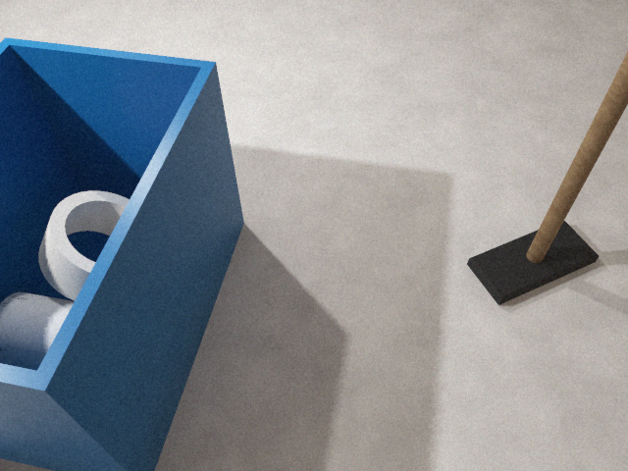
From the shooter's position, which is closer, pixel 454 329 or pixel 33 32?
pixel 454 329

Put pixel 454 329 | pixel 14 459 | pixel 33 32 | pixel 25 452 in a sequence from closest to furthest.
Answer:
pixel 25 452 → pixel 14 459 → pixel 454 329 → pixel 33 32

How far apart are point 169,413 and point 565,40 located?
2.608 feet

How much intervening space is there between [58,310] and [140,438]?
0.14 meters

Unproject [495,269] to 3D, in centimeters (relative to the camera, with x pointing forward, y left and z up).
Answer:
(58.8, -19.2, -3.6)

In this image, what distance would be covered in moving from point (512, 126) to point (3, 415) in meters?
0.67

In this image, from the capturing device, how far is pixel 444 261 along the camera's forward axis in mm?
613

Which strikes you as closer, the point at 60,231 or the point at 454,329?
the point at 60,231

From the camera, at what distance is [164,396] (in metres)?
0.48

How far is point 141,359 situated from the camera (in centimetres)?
41.7

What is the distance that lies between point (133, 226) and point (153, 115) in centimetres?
19.4

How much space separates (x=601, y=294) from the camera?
0.58m

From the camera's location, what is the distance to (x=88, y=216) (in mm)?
544

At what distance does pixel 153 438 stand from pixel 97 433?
11.0 cm

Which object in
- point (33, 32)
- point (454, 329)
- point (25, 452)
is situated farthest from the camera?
point (33, 32)

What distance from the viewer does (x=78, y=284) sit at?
1.612 ft

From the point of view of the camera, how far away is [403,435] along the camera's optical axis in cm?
49.7

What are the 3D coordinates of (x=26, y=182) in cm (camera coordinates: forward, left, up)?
(54.6, 28.4, 5.3)

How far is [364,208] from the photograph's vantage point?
26.05 inches

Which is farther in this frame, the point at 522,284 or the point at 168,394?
the point at 522,284

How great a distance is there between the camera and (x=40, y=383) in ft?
0.98

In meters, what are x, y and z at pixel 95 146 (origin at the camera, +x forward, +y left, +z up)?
(0.581, 0.229, 0.093)

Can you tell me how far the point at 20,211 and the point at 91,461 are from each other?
0.26 m
